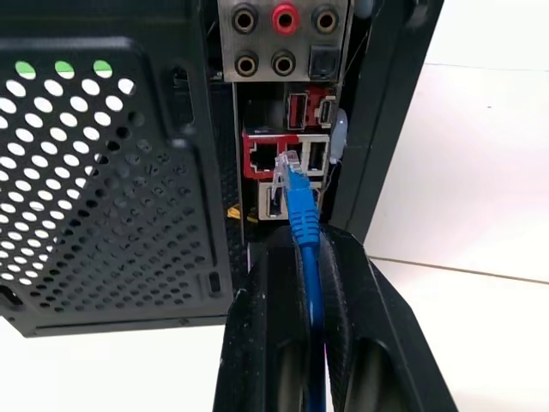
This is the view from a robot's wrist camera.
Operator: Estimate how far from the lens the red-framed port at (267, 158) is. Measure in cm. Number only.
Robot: 13.3
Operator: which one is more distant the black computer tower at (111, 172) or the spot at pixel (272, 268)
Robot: black computer tower at (111, 172)
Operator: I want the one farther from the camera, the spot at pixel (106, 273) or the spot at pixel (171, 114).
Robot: spot at pixel (106, 273)
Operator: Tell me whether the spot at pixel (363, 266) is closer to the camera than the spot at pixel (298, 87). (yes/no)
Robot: yes
